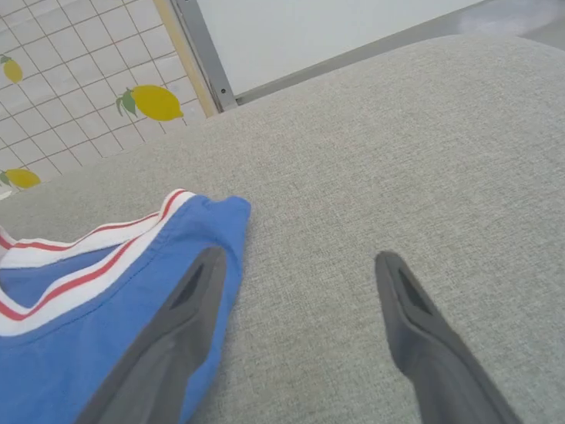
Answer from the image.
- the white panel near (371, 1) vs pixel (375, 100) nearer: pixel (375, 100)
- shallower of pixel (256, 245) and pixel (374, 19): pixel (256, 245)
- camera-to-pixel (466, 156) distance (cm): 21.6
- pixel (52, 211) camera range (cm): 27.9
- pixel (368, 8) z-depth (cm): 96.6
